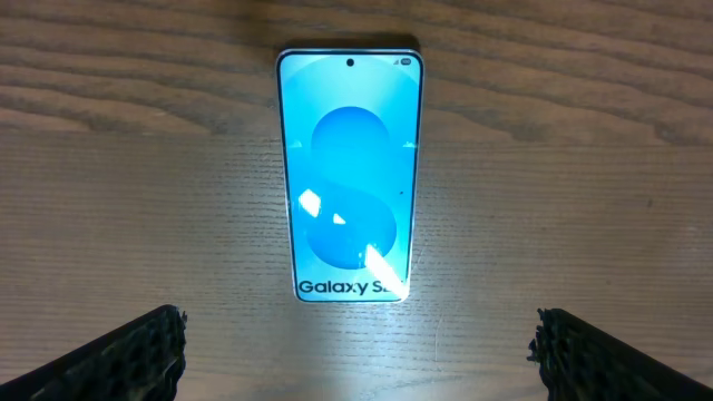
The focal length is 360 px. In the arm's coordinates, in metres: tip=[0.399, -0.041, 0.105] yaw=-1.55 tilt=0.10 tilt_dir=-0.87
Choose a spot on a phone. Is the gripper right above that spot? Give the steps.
Phone: pixel (350, 89)
Going straight down, the gripper lands at: (343, 188)
Offset right in the image ≈ 0.003 m
Offset up in the image ≈ 0.050 m
Image right, in the arm's axes = (cos(yaw), sin(yaw)) = (cos(-1.55), sin(-1.55)) = (0.021, -1.000)
Image up, in the arm's axes = (-sin(yaw), cos(yaw)) = (1.000, 0.021)
Move = offset right × image right + offset up × image up = 0.003 × (0.021, -1.000) + 0.050 × (1.000, 0.021) = (0.050, -0.002) m
New position = tip + move = (0.399, -0.041) + (0.050, -0.002) = (0.449, -0.043) m
Distance to move = √(0.050² + (-0.002)²) = 0.050 m
Lined up (within 0.02 m)? 0.050 ≥ 0.02, so no
